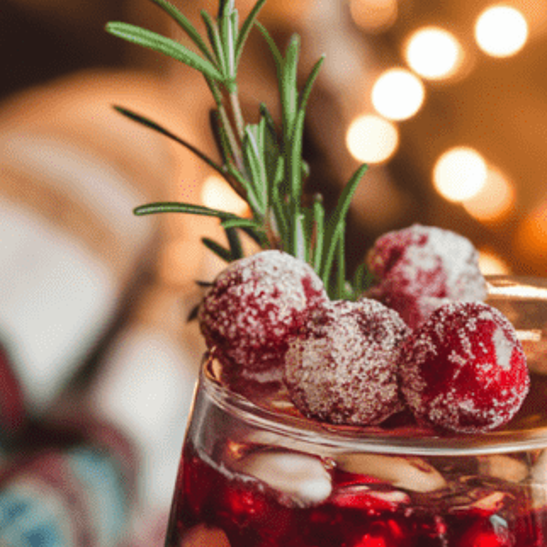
<question>Measure the straight-line distance from the sugared cranberry at <464, 369> to the rosemary sprig at <253, 141>. [centimeters] Tell me briefly.</question>
<answer>6.0cm or so.</answer>
<question>Estimate the distance from the camera to the rosemary sprig. [centimeters] Tell me briefly.</question>
<answer>Approximately 31.9cm.</answer>
<question>From the camera, how far is the sugared cranberry at <464, 369> in centimeters? Tell me briefly.</question>
<answer>About 28.2cm from the camera.</answer>
